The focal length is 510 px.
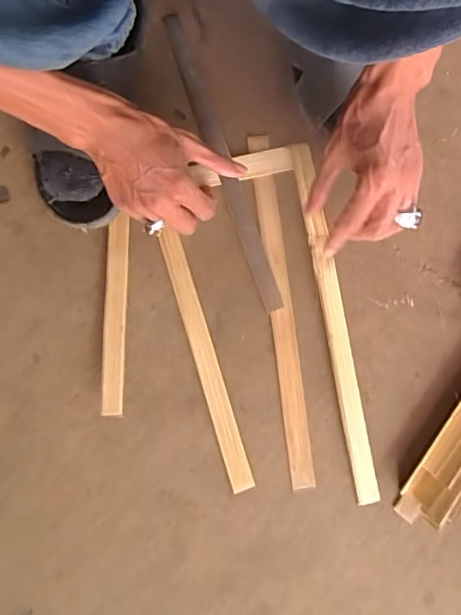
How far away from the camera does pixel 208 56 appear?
53.0 cm

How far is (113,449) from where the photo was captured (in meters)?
0.519

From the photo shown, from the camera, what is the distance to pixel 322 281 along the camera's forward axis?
501mm

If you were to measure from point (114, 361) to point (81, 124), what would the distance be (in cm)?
21.9

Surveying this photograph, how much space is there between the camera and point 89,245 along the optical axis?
52.8cm

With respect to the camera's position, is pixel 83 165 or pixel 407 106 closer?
pixel 407 106

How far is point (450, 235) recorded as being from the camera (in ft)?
1.618

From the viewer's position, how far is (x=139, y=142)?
419 mm

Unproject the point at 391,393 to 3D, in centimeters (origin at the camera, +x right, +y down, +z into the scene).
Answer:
(15.4, 7.8, 49.7)

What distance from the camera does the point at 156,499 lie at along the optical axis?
1.677 feet

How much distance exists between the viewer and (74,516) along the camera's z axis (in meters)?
0.519

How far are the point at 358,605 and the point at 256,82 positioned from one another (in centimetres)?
51.6

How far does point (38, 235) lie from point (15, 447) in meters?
0.199

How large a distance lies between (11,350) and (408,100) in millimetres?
435

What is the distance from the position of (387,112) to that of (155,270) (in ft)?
0.876

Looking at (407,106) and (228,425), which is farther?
(228,425)

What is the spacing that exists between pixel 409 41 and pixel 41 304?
41.6 cm

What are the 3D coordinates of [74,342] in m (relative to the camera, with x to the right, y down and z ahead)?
(-0.149, 0.028, 0.525)

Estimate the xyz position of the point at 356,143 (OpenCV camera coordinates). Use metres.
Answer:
(0.104, -0.136, 0.398)

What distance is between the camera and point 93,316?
52.9cm

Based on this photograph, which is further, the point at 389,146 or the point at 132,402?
the point at 132,402
